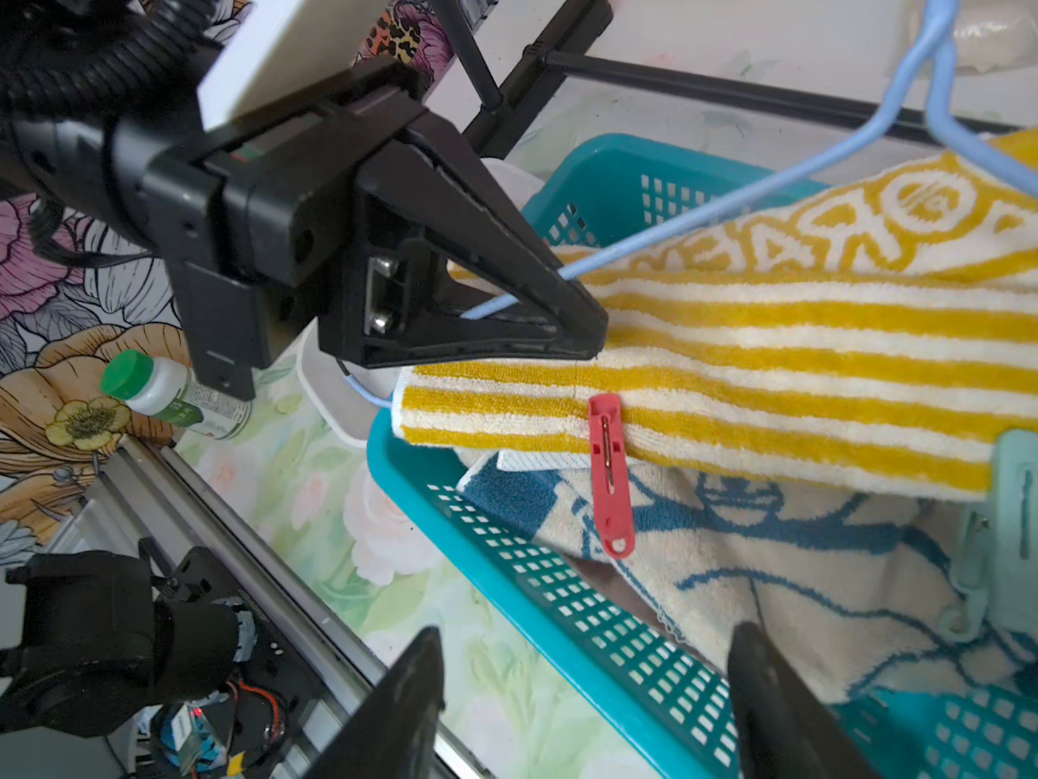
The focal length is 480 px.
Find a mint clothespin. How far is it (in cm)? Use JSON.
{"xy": [997, 570], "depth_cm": 15.9}
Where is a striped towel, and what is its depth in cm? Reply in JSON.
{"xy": [840, 336], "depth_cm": 17.4}
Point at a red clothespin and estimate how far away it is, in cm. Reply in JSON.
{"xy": [613, 510], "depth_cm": 17.8}
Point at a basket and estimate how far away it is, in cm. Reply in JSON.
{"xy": [627, 182], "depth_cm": 33.6}
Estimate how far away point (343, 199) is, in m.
0.12
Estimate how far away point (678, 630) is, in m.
0.22
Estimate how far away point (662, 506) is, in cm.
22.2
